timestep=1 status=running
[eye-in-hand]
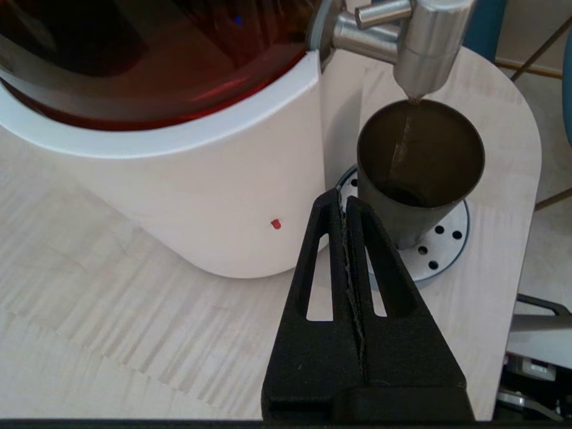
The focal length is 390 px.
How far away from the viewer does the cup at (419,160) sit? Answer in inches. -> 11.2 inches
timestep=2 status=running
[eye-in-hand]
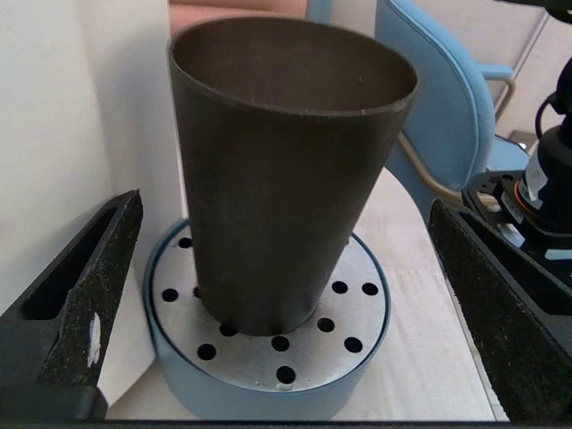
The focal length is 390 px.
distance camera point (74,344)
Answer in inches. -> 3.0 inches
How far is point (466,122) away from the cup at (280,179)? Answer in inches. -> 23.2 inches
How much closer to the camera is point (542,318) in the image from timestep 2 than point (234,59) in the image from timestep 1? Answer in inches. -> 2.9 inches
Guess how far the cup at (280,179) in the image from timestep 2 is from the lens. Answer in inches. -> 4.3 inches
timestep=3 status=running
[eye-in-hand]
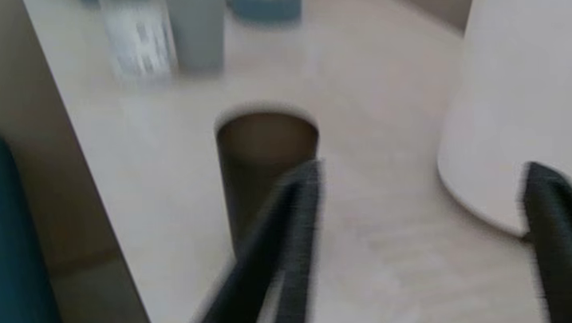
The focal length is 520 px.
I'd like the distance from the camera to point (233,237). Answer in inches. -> 17.2 inches
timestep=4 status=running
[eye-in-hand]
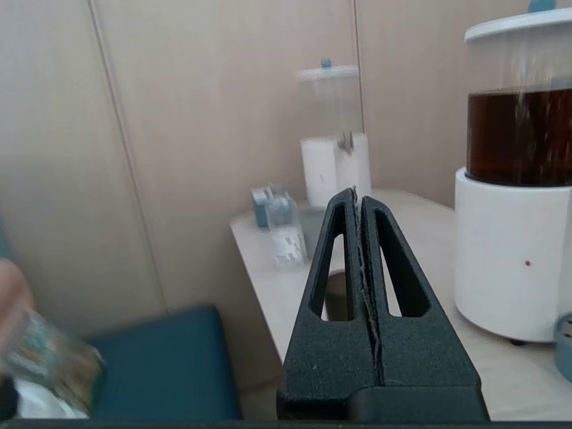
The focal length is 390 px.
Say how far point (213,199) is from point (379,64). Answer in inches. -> 30.8 inches
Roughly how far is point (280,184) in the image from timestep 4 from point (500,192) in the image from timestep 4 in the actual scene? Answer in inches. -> 39.4 inches
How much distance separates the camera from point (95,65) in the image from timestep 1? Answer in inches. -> 5.6 inches
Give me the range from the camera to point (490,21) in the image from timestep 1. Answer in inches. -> 34.7 inches
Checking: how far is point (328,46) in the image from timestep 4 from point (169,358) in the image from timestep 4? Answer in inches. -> 44.8 inches
